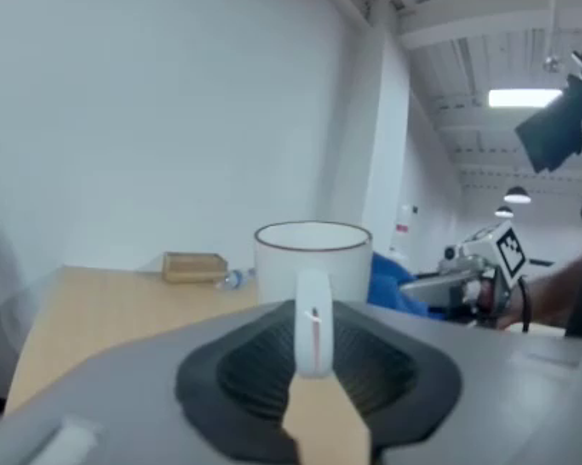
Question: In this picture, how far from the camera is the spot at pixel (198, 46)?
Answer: Approx. 61.6 centimeters

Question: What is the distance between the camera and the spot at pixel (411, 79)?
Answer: Approx. 170.3 centimeters

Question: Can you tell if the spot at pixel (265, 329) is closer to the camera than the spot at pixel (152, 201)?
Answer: Yep

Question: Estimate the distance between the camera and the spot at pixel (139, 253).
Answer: Approx. 71.6 centimeters

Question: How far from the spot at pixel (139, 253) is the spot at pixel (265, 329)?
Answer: Approx. 83.2 centimeters

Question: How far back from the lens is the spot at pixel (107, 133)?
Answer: Approx. 54.3 centimeters

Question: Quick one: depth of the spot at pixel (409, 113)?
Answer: Approx. 202.8 centimeters

